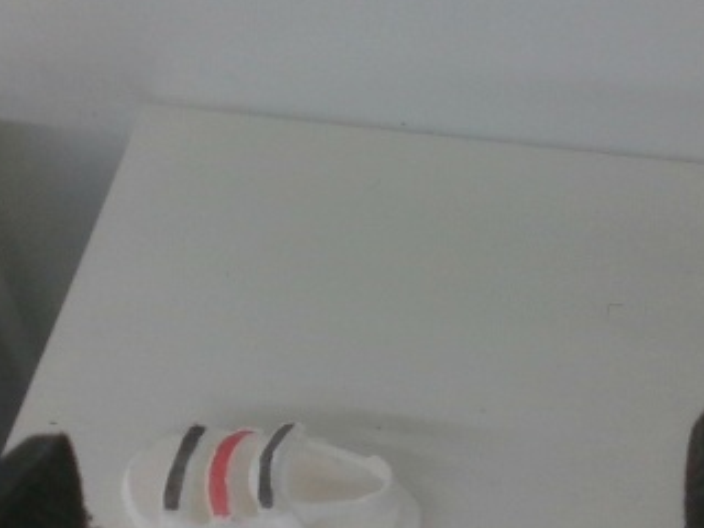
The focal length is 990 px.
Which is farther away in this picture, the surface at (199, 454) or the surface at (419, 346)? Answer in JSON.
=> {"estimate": "surface at (419, 346)"}
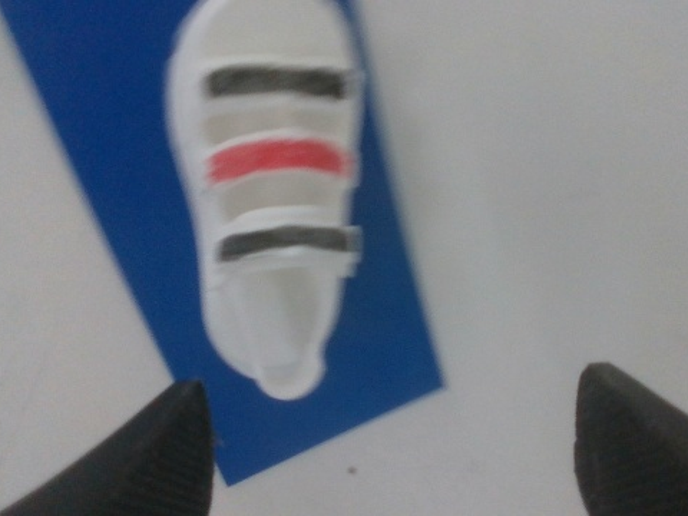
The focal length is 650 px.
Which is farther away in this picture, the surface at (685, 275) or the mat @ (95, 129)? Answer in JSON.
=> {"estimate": "surface at (685, 275)"}
